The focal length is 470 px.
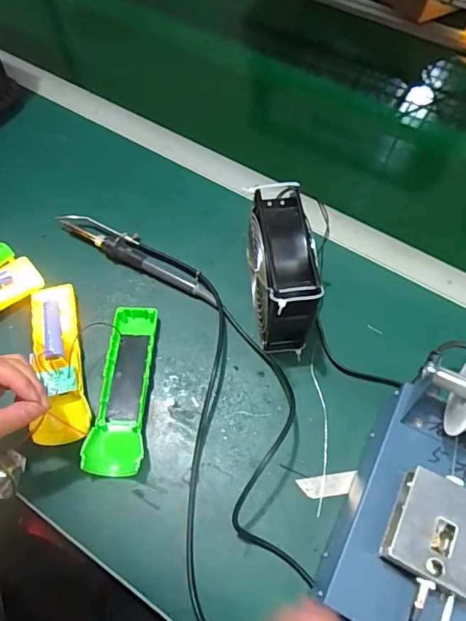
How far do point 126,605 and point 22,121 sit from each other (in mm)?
592

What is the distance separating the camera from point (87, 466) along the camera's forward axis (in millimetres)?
408

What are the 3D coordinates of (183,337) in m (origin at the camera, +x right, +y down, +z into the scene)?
(-0.051, 0.028, 0.487)

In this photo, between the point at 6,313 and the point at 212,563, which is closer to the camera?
the point at 212,563

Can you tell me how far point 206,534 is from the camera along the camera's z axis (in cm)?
39.9

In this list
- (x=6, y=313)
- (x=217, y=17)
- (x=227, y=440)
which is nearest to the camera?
(x=227, y=440)

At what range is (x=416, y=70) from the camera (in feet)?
2.436

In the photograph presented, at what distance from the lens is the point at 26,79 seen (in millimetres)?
667

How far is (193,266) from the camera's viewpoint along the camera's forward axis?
1.723ft

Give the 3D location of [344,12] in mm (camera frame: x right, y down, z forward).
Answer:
(183, -488, 769)

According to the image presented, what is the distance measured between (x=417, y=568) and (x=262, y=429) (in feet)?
0.570

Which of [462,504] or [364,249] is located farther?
[364,249]

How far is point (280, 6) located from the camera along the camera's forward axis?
83.1 centimetres

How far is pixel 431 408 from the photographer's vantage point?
380 millimetres

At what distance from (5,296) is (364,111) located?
640 mm

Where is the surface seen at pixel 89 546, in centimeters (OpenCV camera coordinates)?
(-12.0, 19.7, 39.3)

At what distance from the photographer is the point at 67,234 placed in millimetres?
541

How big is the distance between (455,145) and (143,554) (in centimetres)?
78.4

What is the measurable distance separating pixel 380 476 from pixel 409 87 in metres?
0.628

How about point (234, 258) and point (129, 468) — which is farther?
point (234, 258)

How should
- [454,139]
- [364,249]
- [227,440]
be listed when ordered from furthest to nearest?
1. [454,139]
2. [364,249]
3. [227,440]

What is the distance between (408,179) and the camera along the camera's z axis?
2.883 feet

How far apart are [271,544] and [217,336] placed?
19.8cm
